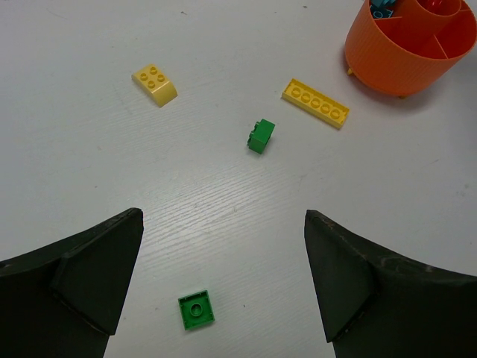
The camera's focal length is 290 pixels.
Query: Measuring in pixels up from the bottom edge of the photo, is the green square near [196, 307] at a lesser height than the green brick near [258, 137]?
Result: Yes.
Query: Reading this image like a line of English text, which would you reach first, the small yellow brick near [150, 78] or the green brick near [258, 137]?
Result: The small yellow brick.
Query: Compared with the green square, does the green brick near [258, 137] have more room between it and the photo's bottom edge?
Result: Yes.
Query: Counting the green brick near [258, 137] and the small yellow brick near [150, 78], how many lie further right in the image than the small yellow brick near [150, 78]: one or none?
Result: One.
